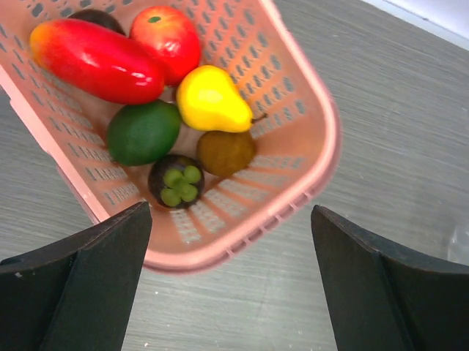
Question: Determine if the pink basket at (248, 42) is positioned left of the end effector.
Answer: no

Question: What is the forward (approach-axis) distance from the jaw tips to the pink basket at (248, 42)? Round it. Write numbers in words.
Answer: seventeen centimetres

